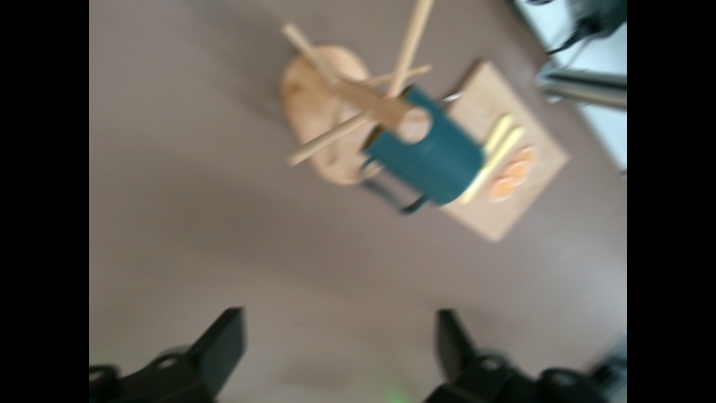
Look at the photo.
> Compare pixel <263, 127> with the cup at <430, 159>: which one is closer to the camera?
The cup at <430, 159>
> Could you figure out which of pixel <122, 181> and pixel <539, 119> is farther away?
Pixel <539, 119>
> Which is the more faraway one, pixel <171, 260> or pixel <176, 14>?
Pixel <171, 260>
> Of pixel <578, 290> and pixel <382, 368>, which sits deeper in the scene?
Pixel <578, 290>
